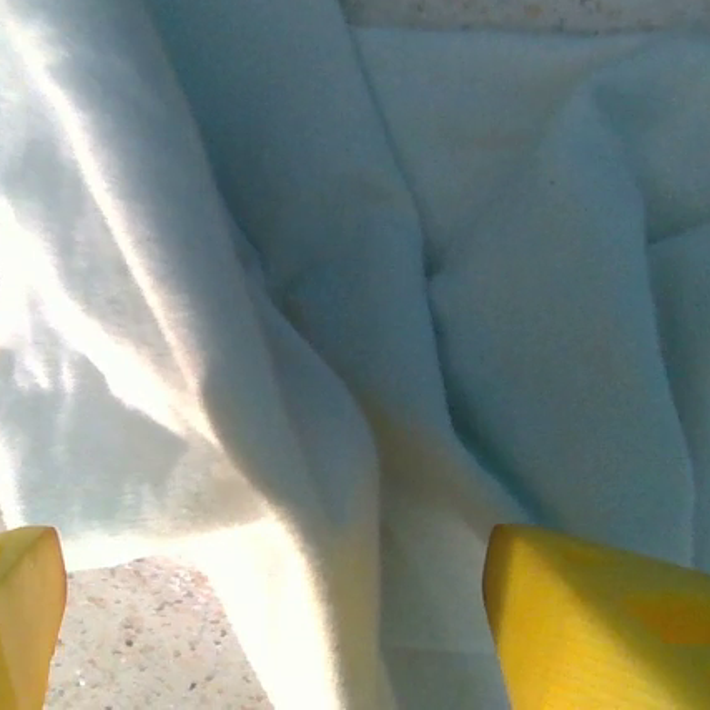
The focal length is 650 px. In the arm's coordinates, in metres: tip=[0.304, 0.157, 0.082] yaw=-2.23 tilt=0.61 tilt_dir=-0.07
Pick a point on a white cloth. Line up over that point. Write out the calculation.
White cloth: at (333, 298)
Going straight down, the gripper lands at: (326, 512)
Gap right in the image ≈ -0.004 m
Gap up in the image ≈ 0.041 m
Image right, in the arm's axes = (cos(yaw), sin(yaw)) = (cos(-2.23), sin(-2.23)) = (-0.612, -0.790)
Image up, in the arm's axes = (-sin(yaw), cos(yaw)) = (0.790, -0.612)
Move = gap right · image right + gap up · image up = -0.004 · (-0.612, -0.790) + 0.041 · (0.790, -0.612) = (0.035, -0.022) m
Target = tip + move = (0.304, 0.157) + (0.035, -0.022) = (0.339, 0.135) m
Distance to move = √(0.035² + (-0.022)²) = 0.041 m
Lined up before the move (within 0.02 m)? 0.041 ≥ 0.02, so no
